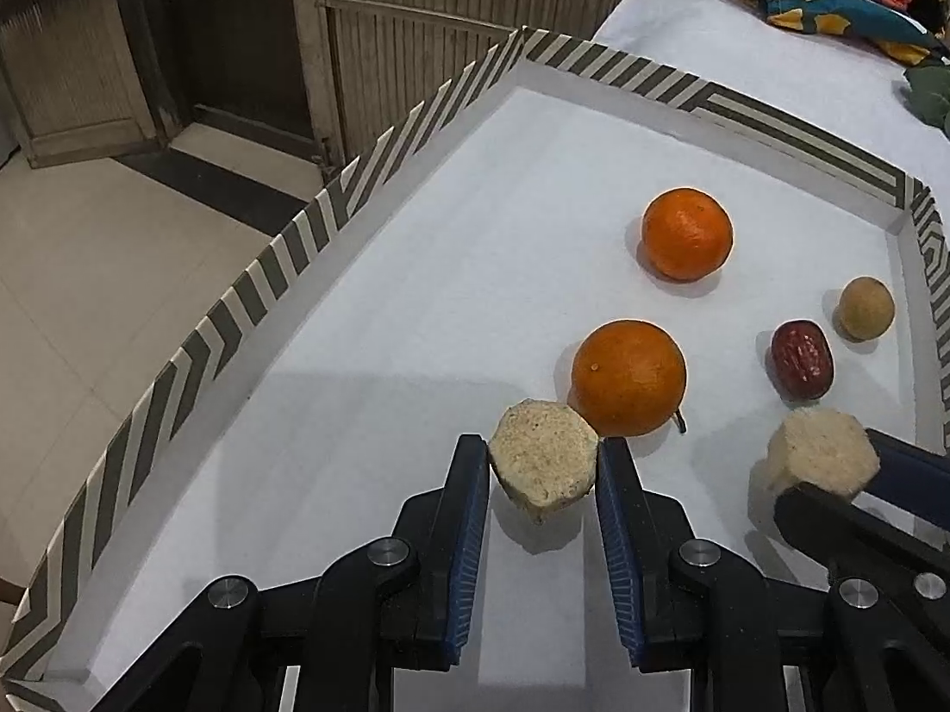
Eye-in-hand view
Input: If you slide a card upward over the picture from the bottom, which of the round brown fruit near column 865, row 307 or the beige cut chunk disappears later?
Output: the round brown fruit
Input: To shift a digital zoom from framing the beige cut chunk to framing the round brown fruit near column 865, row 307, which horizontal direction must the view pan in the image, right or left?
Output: right
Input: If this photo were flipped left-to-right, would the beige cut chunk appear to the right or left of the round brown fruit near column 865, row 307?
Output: right
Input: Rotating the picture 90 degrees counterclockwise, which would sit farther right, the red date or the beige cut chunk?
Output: the beige cut chunk
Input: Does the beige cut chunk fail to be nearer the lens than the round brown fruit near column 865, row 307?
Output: no
